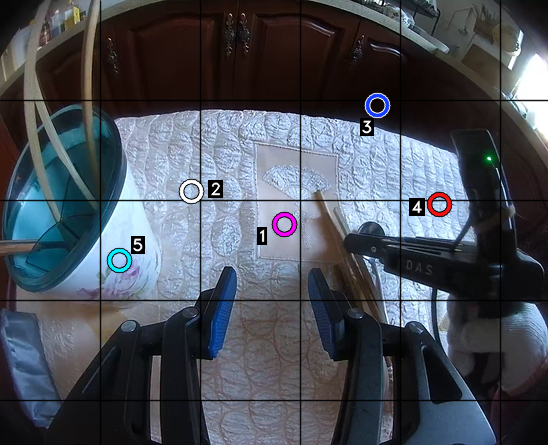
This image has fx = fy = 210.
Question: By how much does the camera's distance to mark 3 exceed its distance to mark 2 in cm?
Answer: 55.0cm

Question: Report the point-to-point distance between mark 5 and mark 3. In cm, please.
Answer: 107.3cm

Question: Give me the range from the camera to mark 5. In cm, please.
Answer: 10.6cm

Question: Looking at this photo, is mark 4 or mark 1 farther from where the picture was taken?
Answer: Mark 4

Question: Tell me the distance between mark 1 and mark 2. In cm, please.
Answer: 11.2cm

